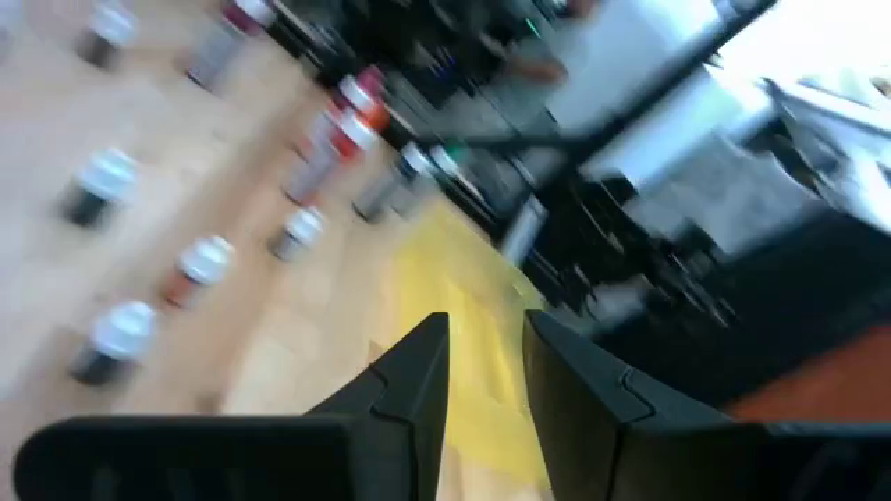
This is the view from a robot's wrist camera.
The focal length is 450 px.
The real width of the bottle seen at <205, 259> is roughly 2cm.
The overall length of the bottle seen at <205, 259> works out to 5cm.
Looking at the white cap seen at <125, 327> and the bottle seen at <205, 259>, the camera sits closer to the white cap.
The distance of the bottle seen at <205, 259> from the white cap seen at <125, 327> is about 6cm.
